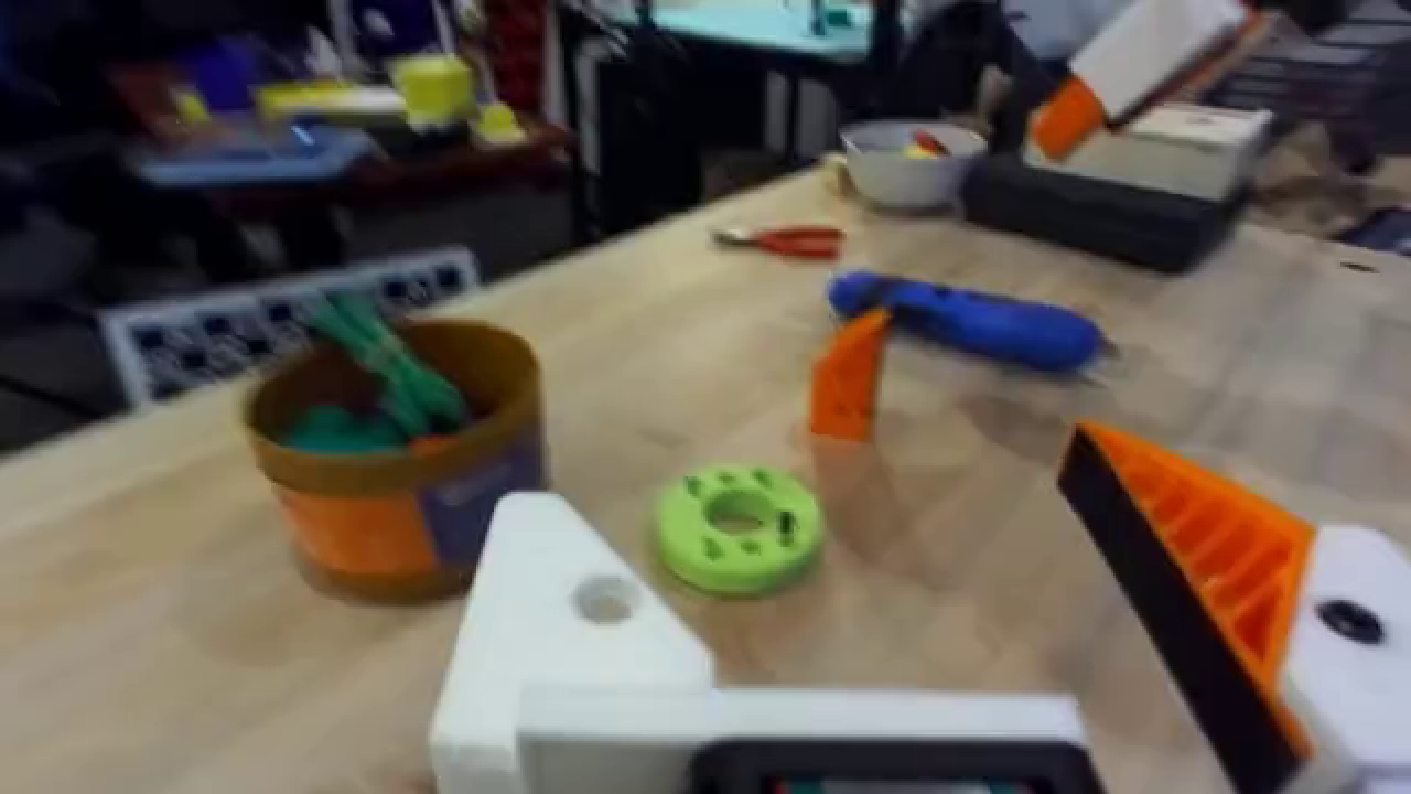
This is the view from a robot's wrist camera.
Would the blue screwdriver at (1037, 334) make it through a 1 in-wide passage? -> No
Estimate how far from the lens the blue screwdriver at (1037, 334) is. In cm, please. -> ~56.9 cm
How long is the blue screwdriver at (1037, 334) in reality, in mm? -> ~206 mm
